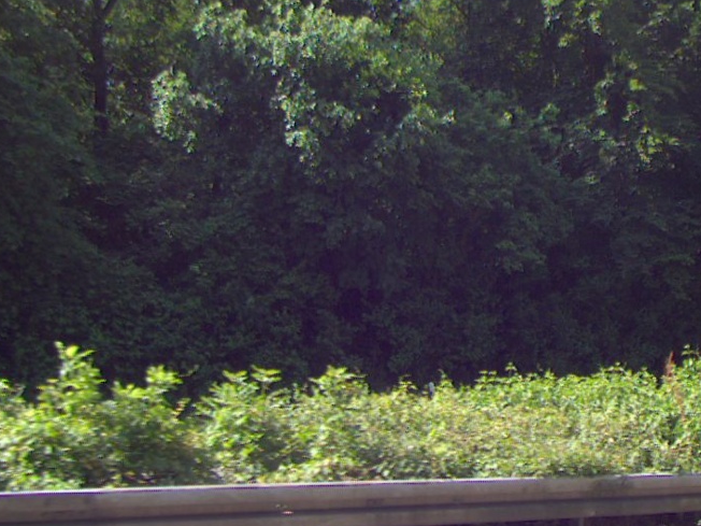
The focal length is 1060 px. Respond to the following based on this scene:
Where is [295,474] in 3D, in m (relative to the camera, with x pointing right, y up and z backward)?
(-0.35, -1.29, -6.64)

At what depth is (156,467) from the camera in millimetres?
6770

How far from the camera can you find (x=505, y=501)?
7350 millimetres

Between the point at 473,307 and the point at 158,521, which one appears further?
the point at 473,307

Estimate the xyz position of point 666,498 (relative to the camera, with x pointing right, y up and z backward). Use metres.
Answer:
(2.48, -1.77, -8.05)

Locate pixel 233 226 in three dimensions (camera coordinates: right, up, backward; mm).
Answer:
(-2645, 775, -24777)

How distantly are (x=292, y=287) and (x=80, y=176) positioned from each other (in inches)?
220

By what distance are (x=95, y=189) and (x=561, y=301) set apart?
508 inches

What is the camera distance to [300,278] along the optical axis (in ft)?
82.4

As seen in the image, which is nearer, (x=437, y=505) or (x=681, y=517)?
(x=437, y=505)

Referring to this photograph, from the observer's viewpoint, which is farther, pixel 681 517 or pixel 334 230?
pixel 334 230

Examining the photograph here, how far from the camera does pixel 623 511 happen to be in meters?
8.57

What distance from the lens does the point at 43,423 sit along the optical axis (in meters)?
6.54

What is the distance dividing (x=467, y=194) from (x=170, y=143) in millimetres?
8102

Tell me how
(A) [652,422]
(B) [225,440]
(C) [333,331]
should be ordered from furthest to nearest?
(C) [333,331] > (A) [652,422] > (B) [225,440]

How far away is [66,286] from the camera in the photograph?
23.1 meters

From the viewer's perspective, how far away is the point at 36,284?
73.8 ft

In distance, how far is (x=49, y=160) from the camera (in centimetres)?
2505

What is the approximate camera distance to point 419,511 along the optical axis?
23.2 feet

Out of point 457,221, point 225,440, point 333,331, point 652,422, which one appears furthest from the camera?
point 457,221

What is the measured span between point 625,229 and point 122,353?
45.3 feet

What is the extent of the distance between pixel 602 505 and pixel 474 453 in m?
1.09

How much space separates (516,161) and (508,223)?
1996mm
